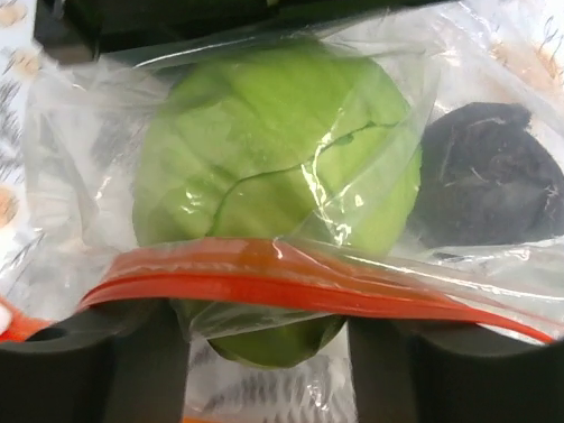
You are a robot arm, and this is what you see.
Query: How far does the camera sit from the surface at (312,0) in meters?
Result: about 0.088 meters
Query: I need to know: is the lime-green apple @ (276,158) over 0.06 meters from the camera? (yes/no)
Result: yes
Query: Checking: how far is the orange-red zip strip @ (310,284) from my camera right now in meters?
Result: about 0.097 meters
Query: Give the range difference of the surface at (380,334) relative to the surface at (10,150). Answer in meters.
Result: about -0.088 meters
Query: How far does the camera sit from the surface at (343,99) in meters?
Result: about 0.118 meters
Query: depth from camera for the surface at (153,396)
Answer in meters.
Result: about 0.098 meters
